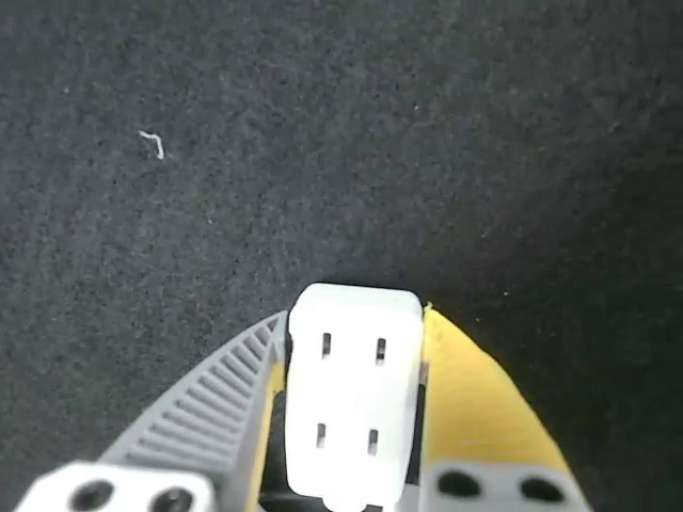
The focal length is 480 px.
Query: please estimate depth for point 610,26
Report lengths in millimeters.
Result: about 130 mm
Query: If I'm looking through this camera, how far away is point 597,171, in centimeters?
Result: about 13.9 cm
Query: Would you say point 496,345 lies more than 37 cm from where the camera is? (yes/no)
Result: no
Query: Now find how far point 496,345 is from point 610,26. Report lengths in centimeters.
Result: about 9.6 cm
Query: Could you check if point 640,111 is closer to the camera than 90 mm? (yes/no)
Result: no
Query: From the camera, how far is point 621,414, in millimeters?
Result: about 152 mm
